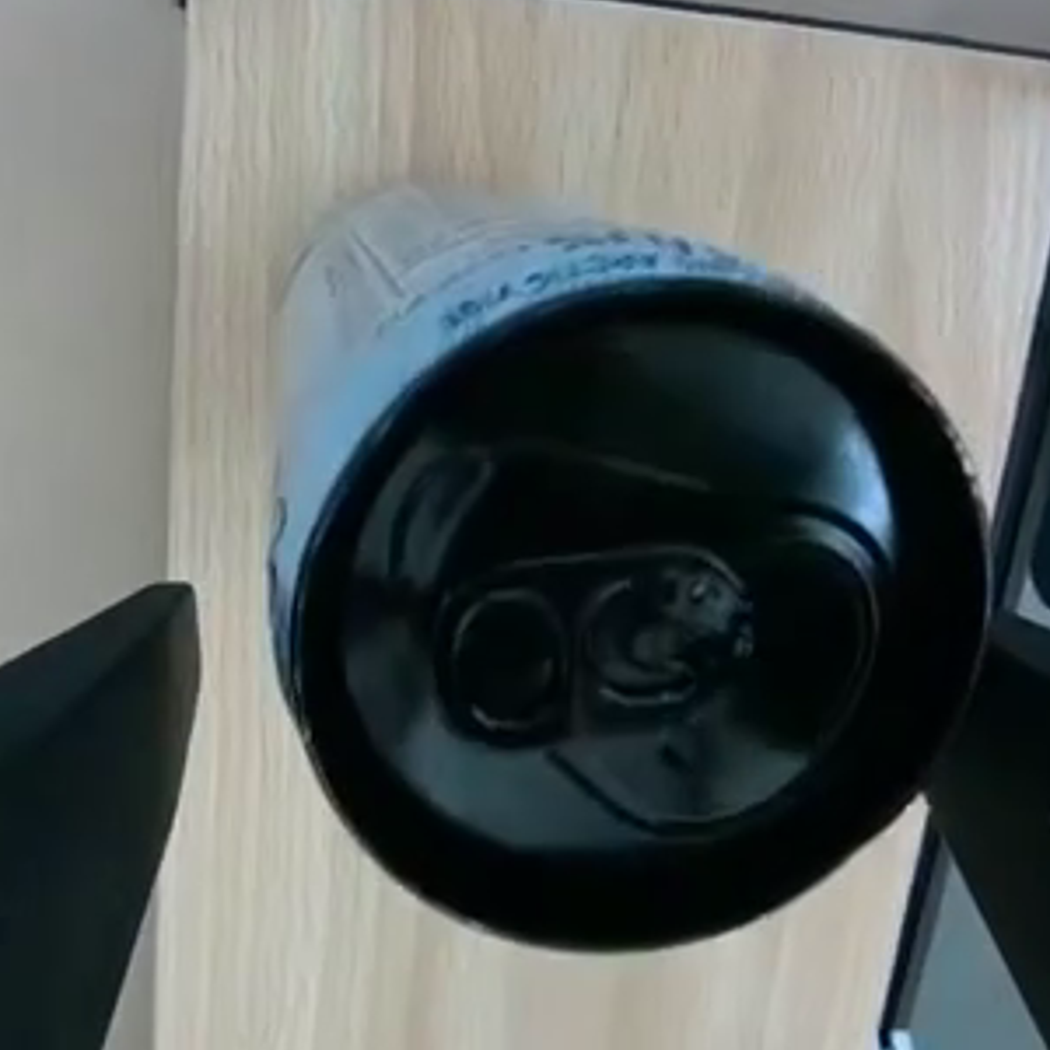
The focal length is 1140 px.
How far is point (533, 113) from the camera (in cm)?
23.6
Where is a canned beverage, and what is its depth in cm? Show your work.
Position in the image: (628, 568)
Endpoints: (612, 945), (643, 231)
Size in the image = sqrt((643 - 612)^2 + (945 - 231)^2) = 715 px
Actual size: about 6.2 cm
Distance = focal length * actual size / size in the image = 1140 * 6.2 / 715 = 9.9 cm
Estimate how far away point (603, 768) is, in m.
0.097
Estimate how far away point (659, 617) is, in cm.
9.5
